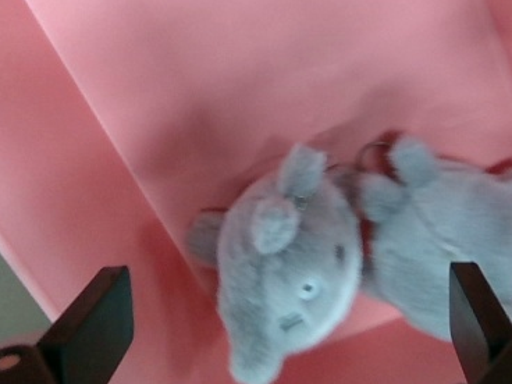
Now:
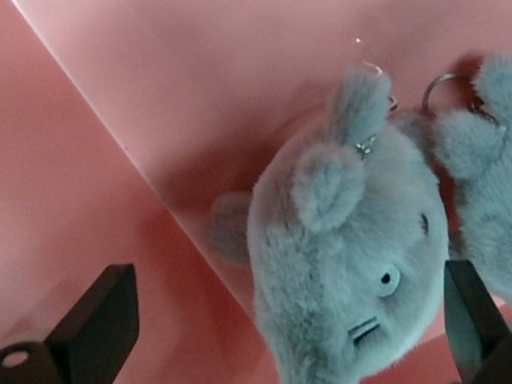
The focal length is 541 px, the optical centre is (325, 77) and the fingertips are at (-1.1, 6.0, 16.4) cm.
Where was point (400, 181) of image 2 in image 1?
[325, 223]
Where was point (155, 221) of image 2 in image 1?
[149, 227]
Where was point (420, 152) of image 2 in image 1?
[346, 200]
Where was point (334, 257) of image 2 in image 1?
[274, 272]
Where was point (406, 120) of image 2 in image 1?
[341, 172]
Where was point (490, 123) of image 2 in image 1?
[397, 184]
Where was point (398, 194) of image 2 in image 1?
[322, 232]
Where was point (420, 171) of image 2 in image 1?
[343, 215]
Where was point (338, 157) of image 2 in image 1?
[282, 208]
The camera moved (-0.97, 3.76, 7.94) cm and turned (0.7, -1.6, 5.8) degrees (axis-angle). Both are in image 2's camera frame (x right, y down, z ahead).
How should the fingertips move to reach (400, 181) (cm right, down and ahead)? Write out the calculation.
Match in image 1: (325, 223)
Lens distortion: small
Without the rotation = (325, 223) rotated by (-0.7, 1.6, -5.8) degrees = (355, 229)
Disparity in y = 229 − 181 = 48 px
Pixels from centre = 229 − 77 = 152 px
Depth = (focal length × move down − pixels from centre × move ahead) / disparity = (541 × 3.76 − 152 × 7.94) / 48 = (2034.16 − 1206.88) / 48 = 827.28 / 48 = 17.2 cm
Right of the camera = (x − centre x) × depth / focal length = (400 − 325) × 17.2 / 541 = 2.4 cm
Down from the camera = (y − centre y) × depth / focal length = (181 − 77) × 17.2 / 541 = 3.3 cm
From the fingertips = (right, down, depth) − fingertips = (2.4, 3.3, 17.2) − (-1.1, 6.0, 16.4) = (3.5, -2.7, 0.8) cm
Between the fingers? no
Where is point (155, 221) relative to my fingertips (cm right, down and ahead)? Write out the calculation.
Match in image 1: (149, 227)
Lens distortion: small
Without the rotation = (149, 227) rotated by (-0.7, 1.6, -5.8) degrees = (181, 249)
Disparity in y = 249 − 221 = 28 px
Pixels from centre = 249 − 77 = 172 px
Depth = (focal length × move down − pixels from centre × move ahead) / disparity = (541 × 3.76 − 172 × 7.94) / 28 = (2034.16 − 1365.68) / 28 = 668.48 / 28 = 23.9 cm
Right of the camera = (x − centre x) × depth / focal length = (155 − 325) × 23.9 / 541 = -7.5 cm
Down from the camera = (y − centre y) × depth / focal length = (221 − 77) × 23.9 / 541 = 6.4 cm
From the fingertips = (right, down, depth) − fingertips = (-7.5, 6.4, 23.9) − (-1.1, 6.0, 16.4) = (-6.4, 0.4, 7.5) cm
Between the fingers? no
